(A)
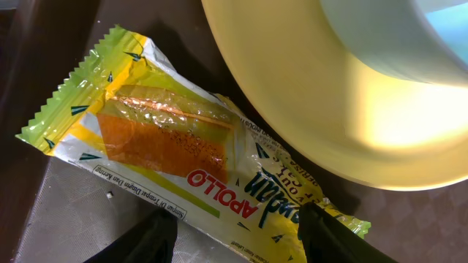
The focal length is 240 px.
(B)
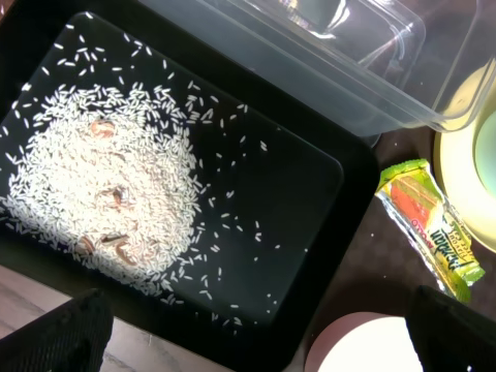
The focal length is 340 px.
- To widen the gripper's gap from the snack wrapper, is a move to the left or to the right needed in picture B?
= left
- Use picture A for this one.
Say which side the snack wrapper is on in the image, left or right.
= left
